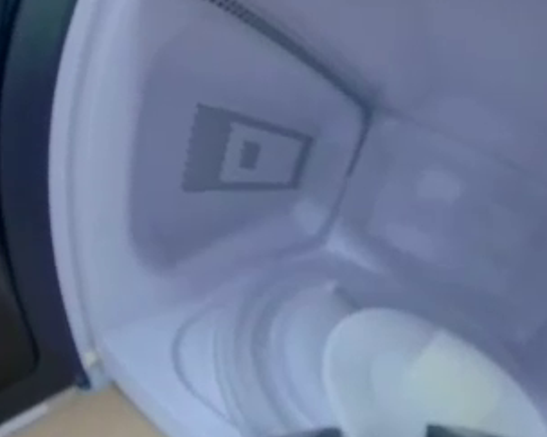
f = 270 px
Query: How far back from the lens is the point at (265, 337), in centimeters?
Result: Around 15.5 cm.
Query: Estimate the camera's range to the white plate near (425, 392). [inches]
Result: I'd say 4.2 in.
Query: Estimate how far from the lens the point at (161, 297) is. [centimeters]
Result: It's about 15.6 cm away.
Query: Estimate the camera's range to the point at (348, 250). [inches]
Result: Maybe 12.1 in.
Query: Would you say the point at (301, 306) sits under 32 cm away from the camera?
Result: yes
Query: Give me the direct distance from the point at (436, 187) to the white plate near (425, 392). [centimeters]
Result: Around 20.7 cm.
